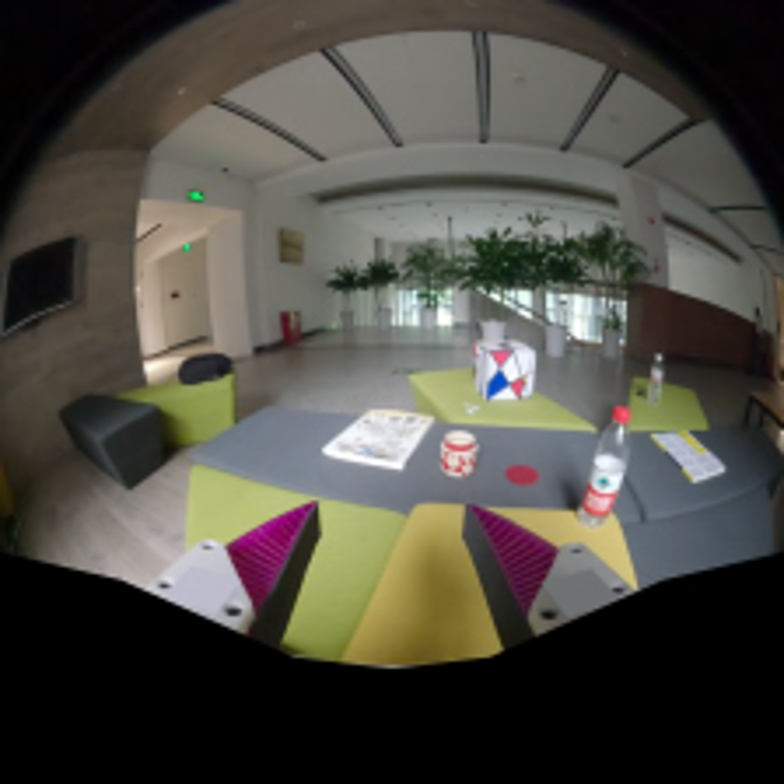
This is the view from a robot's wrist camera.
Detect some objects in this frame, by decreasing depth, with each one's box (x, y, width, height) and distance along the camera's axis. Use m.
- green potted plant: [326, 262, 38, 67], 6.411 m
- green potted plant: [364, 259, 35, 70], 6.170 m
- green potted plant: [399, 242, 56, 87], 5.973 m
- red fire extinguisher box: [280, 312, 21, 31], 5.257 m
- green potted plant: [455, 228, 63, 112], 3.539 m
- green potted plant: [511, 214, 73, 143], 3.492 m
- green potted plant: [581, 220, 70, 137], 2.992 m
- black bag: [178, 354, 53, 31], 1.733 m
- colorful patterned box: [472, 340, 64, 59], 1.162 m
- magazine: [322, 410, 112, 59], 0.926 m
- red round coaster: [504, 466, 35, 20], 0.716 m
- red and white mug: [441, 430, 39, 50], 0.712 m
- plastic water bottle: [578, 406, 52, 122], 0.400 m

